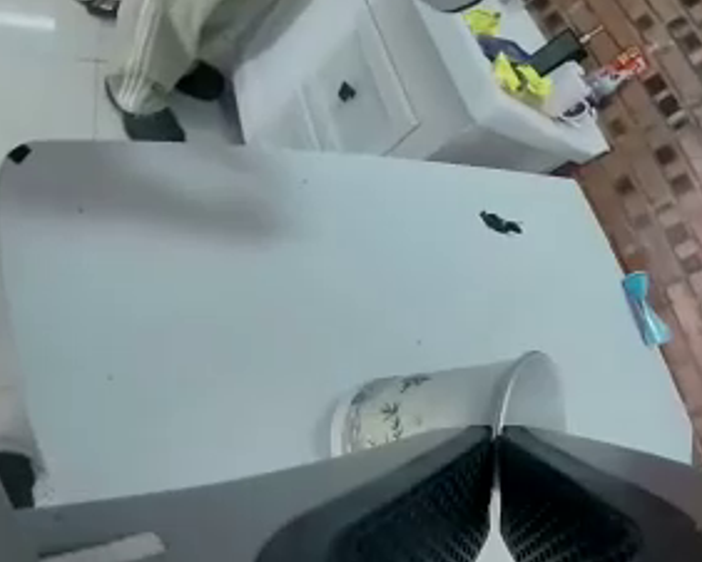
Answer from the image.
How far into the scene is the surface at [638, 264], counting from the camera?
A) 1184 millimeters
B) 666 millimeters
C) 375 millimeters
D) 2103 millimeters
B) 666 millimeters
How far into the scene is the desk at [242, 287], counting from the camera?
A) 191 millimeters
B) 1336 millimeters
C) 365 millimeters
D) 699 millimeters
A) 191 millimeters
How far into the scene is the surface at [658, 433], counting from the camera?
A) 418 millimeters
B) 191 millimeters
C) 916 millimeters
A) 418 millimeters
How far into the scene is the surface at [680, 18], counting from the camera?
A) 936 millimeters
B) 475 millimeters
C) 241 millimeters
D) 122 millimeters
B) 475 millimeters
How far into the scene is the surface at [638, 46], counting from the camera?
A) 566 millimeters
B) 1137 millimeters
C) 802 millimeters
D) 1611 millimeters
A) 566 millimeters
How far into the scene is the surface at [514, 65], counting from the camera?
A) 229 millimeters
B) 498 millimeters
B) 498 millimeters
